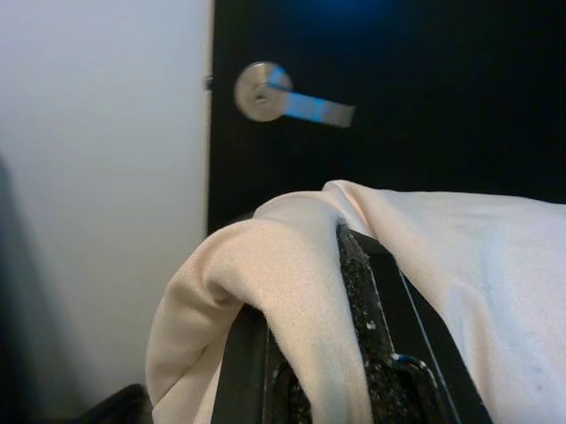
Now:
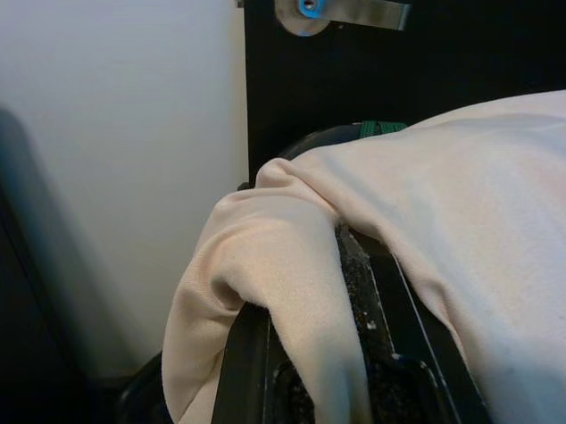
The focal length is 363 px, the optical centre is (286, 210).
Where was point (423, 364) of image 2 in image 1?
on the gripper
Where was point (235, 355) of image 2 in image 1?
on the gripper
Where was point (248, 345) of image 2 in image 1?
on the gripper
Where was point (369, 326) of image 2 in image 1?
on the gripper
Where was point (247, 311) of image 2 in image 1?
on the gripper
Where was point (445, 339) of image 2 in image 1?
on the gripper
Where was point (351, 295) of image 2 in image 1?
on the gripper
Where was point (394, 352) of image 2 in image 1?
on the gripper
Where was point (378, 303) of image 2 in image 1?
on the gripper
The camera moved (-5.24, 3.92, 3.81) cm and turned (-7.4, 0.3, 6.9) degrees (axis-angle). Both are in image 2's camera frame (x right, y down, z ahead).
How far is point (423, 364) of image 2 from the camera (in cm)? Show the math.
In image 1: it moves with the camera, so can't triangulate
Estimated depth ~ 5.5 cm
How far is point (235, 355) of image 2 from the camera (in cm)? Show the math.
In image 1: it moves with the camera, so can't triangulate
Estimated depth ~ 6.2 cm
